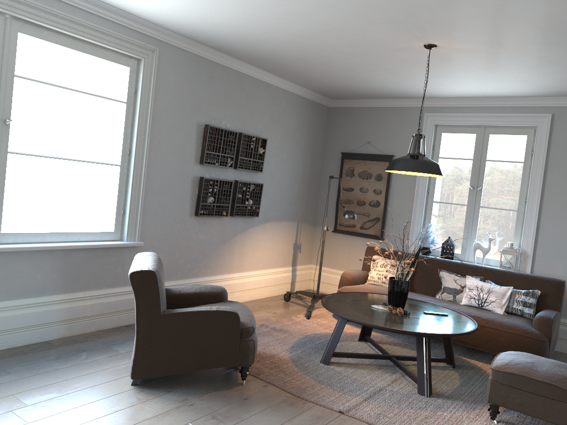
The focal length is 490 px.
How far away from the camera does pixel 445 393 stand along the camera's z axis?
3.72m

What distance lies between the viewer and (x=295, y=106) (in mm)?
6390

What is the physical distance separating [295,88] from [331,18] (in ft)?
8.44

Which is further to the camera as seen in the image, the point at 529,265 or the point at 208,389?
the point at 529,265

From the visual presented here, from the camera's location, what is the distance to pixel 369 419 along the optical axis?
3.15 metres

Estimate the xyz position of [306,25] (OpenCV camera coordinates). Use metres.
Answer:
(0.18, -1.48, 3.93)

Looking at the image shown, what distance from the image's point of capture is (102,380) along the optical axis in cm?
331

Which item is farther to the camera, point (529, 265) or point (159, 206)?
point (529, 265)

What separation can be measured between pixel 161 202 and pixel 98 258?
0.82 m

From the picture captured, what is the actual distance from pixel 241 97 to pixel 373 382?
3336 mm

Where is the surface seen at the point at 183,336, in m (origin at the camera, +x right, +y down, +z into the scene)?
(-0.67, 0.85, 3.29)

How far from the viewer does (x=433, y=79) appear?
17.0 ft

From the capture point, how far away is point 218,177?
5372 millimetres

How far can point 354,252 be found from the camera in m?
6.78

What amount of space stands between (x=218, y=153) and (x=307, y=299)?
7.84ft

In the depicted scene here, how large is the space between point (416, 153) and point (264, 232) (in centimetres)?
260

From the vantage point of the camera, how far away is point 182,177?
16.2 feet

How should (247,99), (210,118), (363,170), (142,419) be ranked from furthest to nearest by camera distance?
(363,170), (247,99), (210,118), (142,419)

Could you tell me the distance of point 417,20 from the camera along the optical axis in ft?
11.7

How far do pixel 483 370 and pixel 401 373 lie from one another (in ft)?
2.89

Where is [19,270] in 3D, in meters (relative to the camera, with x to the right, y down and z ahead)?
(-2.00, 0.46, 3.72)

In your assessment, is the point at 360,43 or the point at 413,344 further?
the point at 413,344

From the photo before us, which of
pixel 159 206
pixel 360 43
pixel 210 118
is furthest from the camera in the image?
pixel 210 118
